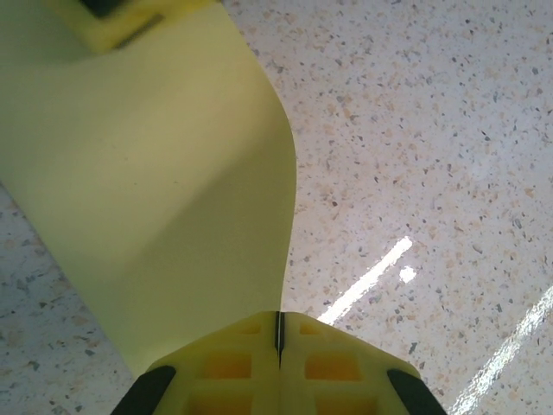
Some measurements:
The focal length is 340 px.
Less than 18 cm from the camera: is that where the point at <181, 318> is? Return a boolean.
true
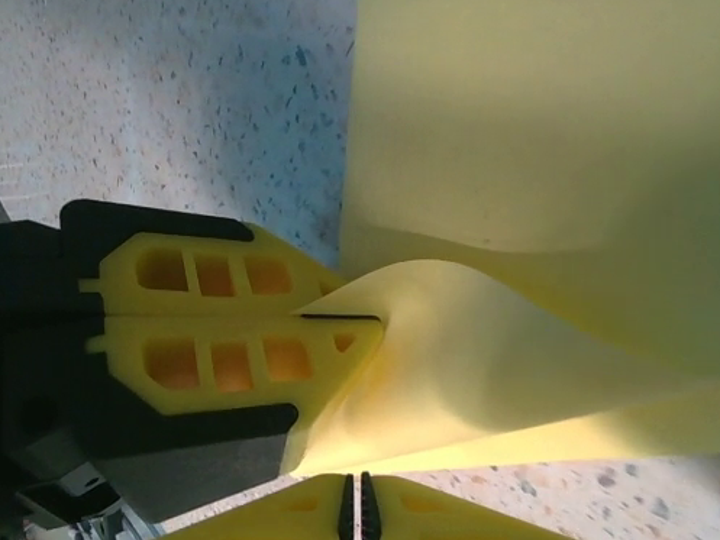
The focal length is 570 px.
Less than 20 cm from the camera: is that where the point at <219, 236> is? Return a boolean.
true
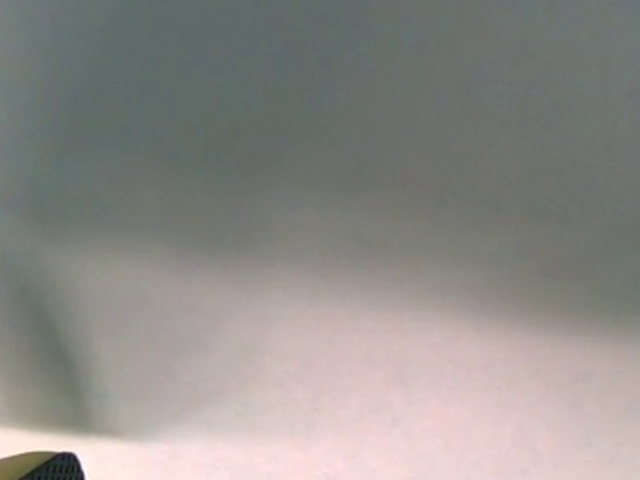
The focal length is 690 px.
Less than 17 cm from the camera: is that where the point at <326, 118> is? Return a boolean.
true
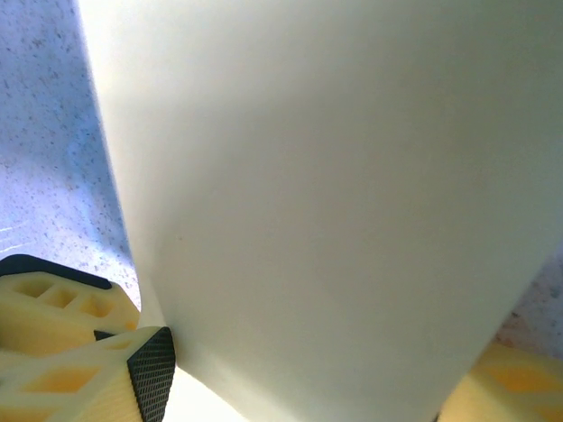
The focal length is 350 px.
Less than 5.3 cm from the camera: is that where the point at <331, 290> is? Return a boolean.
false
